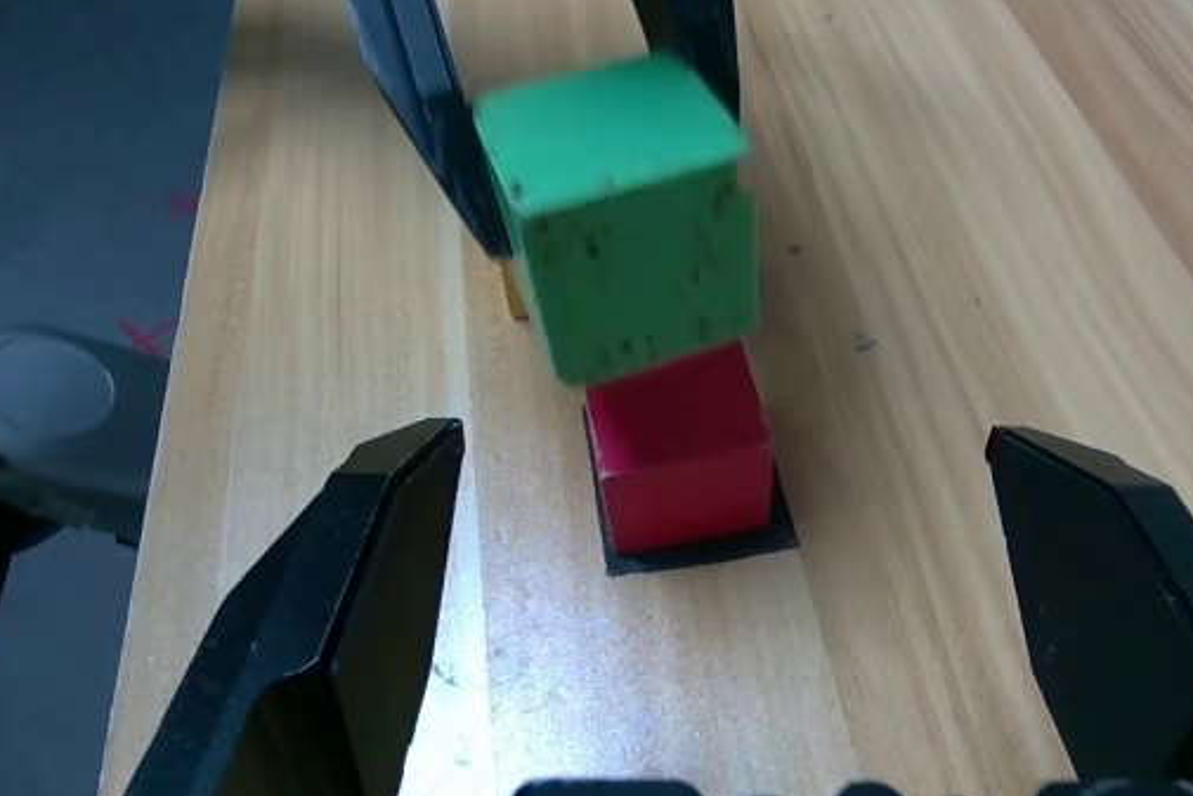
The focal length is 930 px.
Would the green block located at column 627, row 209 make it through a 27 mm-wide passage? no
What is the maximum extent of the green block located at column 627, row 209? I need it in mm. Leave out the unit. 57
